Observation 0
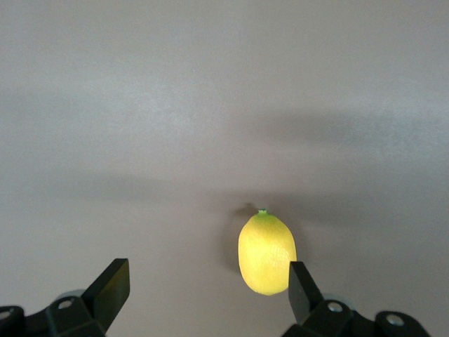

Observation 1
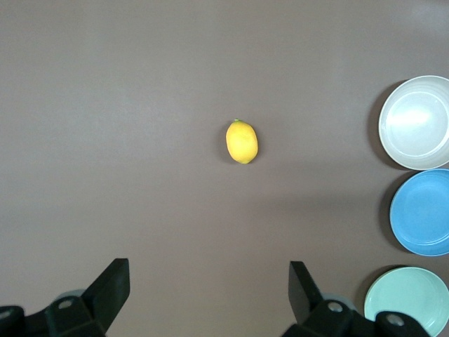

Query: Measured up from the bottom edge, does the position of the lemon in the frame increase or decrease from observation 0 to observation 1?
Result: increase
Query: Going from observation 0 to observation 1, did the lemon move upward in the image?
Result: yes
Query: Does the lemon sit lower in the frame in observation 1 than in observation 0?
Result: no
